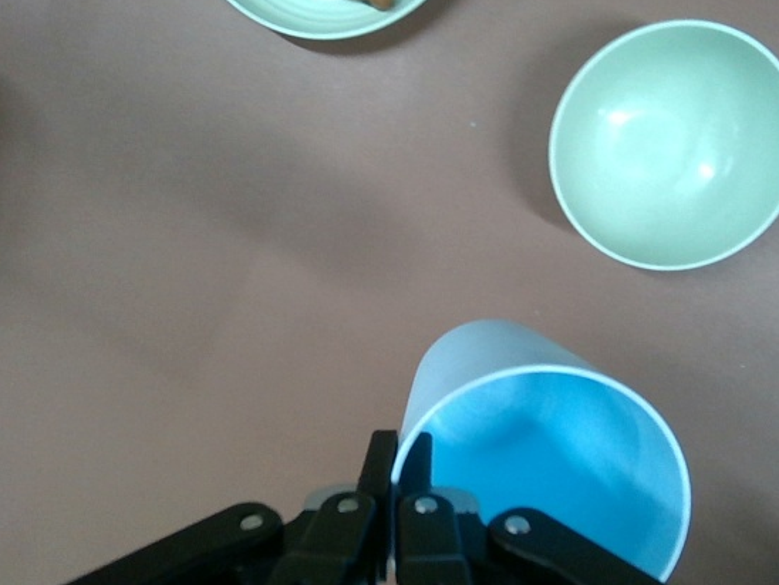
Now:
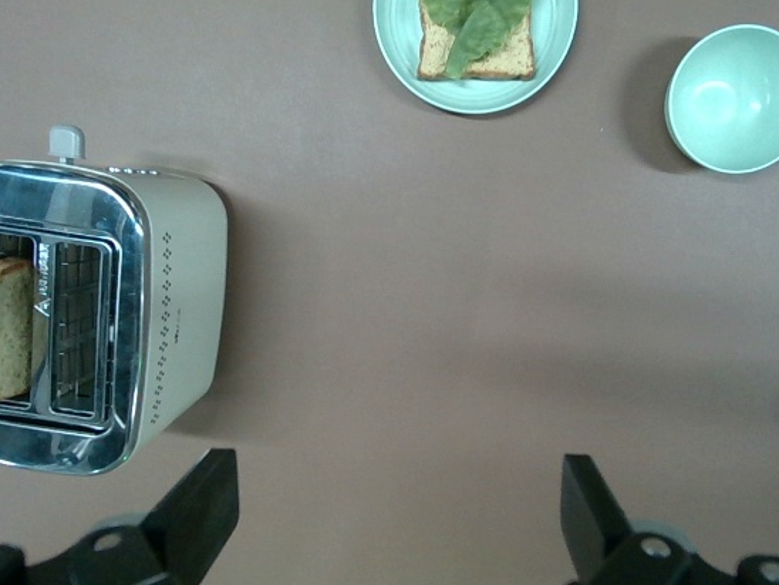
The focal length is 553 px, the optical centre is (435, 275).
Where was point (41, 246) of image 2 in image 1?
out of view
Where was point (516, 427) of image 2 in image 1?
[241, 484]
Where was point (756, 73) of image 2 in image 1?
[729, 117]
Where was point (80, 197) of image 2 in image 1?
out of view
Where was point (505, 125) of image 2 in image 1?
[336, 69]
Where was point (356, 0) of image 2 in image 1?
out of view
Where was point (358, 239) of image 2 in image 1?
[98, 161]
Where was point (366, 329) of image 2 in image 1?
[81, 285]
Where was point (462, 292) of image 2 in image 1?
[216, 284]
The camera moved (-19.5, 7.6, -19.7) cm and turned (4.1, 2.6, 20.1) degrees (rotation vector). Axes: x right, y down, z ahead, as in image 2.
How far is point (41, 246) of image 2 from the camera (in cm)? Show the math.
In image 1: out of view, so can't triangulate
Estimated depth: about 42.0 cm
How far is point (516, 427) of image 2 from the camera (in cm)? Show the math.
In image 1: (241, 484)
Lens distortion: small
Without the rotation = (241, 484) rotated by (-4.1, -2.6, -20.1) degrees = (301, 595)
Shift in x = 301 - 516 = -215 px
Pixels from centre = 301 - 435 = -134 px
Depth = (focal length * move right - pixels from centre * move ahead) / shift = (553 * (-19.5) - (-134) * (-19.7)) / (-215) = (-10783.5 - 2639.8) / (-215) = -13423.3 / (-215) = 62.4 cm
